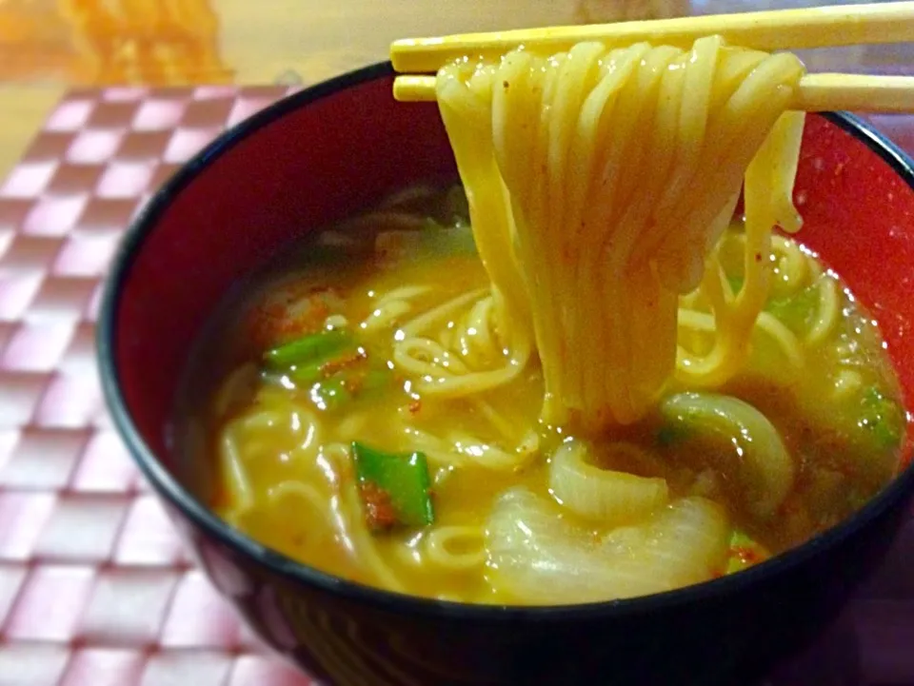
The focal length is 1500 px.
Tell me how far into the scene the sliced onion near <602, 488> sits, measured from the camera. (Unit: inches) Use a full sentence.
Seen from the camera, the sliced onion near <602, 488> lies at a depth of 8.9 inches.
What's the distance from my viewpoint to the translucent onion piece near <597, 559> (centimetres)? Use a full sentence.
The translucent onion piece near <597, 559> appears at a camera distance of 21.8 centimetres.
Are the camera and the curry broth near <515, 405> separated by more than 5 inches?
yes
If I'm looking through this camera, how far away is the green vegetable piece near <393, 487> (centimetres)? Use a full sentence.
The green vegetable piece near <393, 487> is at a depth of 23.5 centimetres.
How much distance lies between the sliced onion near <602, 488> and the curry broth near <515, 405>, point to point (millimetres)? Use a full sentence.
The actual distance between the sliced onion near <602, 488> and the curry broth near <515, 405> is close to 29 millimetres.
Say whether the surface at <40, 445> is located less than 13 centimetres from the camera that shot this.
no
